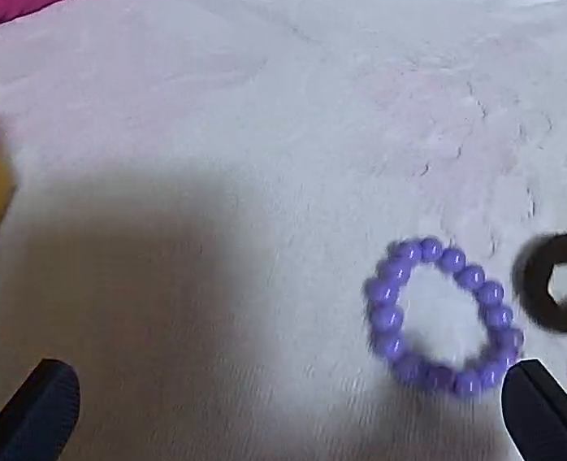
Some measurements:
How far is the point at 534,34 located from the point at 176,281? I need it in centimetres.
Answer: 27.7cm.
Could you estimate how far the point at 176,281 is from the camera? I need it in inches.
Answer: 6.3in.
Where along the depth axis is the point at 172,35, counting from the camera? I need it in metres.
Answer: 0.260m.
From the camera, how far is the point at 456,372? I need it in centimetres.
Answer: 14.4cm.
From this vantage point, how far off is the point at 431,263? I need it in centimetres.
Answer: 16.9cm.
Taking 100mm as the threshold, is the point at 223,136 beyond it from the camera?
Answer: Yes.
